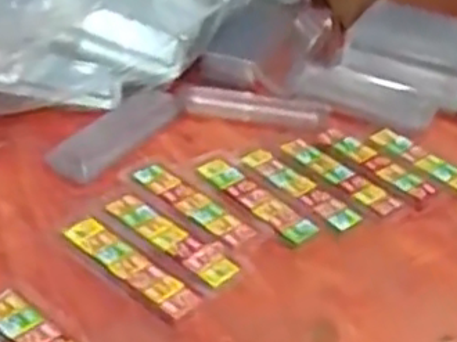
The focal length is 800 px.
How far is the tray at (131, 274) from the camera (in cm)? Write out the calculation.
Opposite edges: (72, 224), (190, 311)
Actual size ≈ 10.2 cm
Size in the image = √((190 − 72)² + (311 − 224)²) = 147 px
Depth = focal length × actual size / size in the image = 800 × 10.2 / 147 = 55.5 cm
